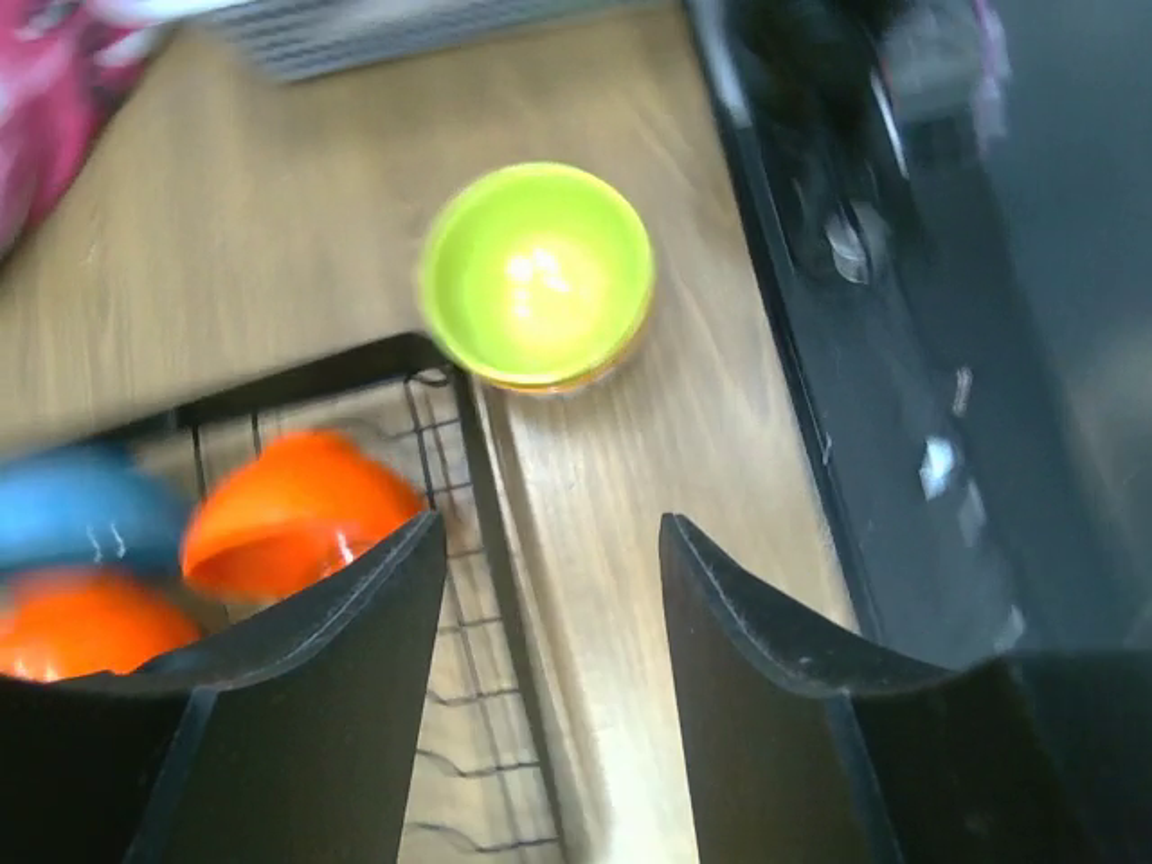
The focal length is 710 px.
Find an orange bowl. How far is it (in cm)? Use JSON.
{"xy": [306, 508], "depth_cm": 28.4}
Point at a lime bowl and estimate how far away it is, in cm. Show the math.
Pixel: (537, 261)
Edge pixels: (454, 358), (618, 194)
Span in the image = sqrt((618 - 454)**2 + (358 - 194)**2) = 232 px
Actual span ~ 11.1 cm
Distance = focal length * actual span / span in the image = 710 * 11.1 / 232 = 34.0 cm
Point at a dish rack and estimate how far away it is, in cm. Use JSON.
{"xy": [481, 800], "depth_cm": 36.0}
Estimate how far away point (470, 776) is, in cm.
36.3
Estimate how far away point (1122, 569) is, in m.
0.340
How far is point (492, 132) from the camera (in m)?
0.429
